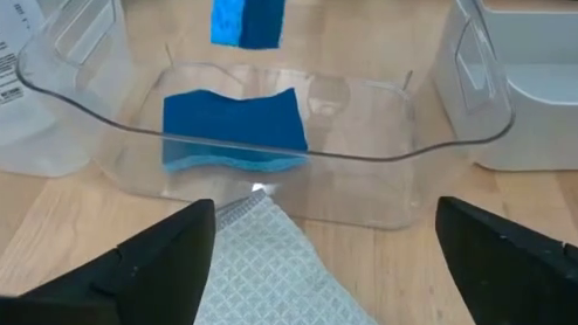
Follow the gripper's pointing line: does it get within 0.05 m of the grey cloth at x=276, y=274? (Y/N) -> N
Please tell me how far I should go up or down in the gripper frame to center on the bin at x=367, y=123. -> 0.037 m down
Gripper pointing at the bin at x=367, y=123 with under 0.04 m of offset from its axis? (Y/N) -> N
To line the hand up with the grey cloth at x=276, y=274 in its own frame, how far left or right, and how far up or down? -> 0.017 m to the left and 0.087 m down
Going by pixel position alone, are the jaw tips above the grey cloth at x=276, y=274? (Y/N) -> Y
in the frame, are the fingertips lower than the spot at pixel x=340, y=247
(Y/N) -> N
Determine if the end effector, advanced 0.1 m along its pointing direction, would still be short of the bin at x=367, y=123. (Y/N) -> Y
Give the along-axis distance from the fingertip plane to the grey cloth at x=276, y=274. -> about 0.080 m
